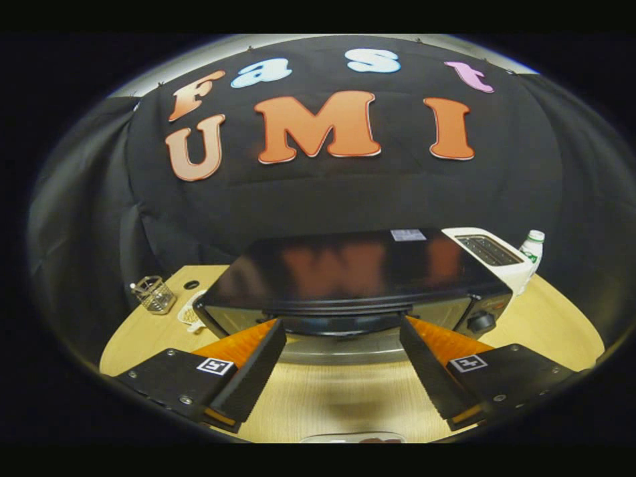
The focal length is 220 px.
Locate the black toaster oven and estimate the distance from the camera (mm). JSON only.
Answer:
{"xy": [350, 269], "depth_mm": 259}

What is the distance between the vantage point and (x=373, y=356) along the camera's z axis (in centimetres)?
27.1

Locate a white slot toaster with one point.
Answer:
(494, 253)

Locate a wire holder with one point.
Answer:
(154, 294)

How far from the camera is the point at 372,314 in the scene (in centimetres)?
18.6

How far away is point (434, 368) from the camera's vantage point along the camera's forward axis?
7.3cm

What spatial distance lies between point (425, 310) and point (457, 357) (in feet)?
0.383

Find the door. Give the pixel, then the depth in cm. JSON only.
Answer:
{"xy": [337, 350], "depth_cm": 27.9}

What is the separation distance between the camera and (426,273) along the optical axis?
0.225 meters

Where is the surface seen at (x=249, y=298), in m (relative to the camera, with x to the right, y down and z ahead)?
(-0.076, 0.073, 0.224)

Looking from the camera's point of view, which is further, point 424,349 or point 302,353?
point 302,353

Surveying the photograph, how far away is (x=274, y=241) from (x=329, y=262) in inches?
5.44

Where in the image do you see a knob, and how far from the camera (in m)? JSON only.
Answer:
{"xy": [481, 323], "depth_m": 0.175}

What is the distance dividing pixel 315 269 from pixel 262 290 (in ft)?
0.235

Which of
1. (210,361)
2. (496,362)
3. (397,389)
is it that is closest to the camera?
(496,362)

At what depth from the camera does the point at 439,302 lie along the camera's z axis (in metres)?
0.182

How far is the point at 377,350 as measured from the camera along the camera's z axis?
0.882 feet

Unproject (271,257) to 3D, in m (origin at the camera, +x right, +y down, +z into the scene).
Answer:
(-0.069, 0.032, 0.316)

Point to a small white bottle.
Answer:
[532, 249]

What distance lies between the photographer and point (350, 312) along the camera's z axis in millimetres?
189

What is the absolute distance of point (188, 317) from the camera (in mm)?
440

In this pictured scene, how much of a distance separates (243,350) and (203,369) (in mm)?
36

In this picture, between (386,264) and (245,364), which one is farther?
(386,264)
